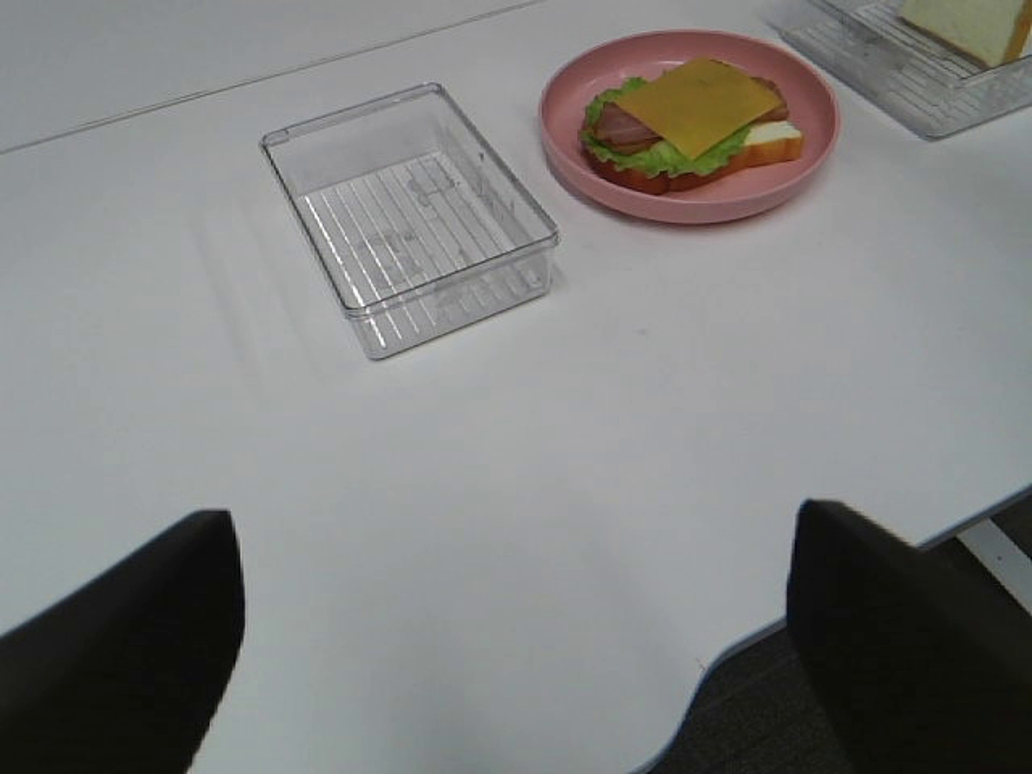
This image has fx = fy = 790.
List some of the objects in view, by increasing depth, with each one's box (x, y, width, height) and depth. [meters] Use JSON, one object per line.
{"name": "sandwich", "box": [580, 58, 223, 137], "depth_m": 0.544}
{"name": "bread slice", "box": [585, 121, 218, 74], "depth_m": 0.547}
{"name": "pink plate", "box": [539, 31, 301, 193], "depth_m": 0.569}

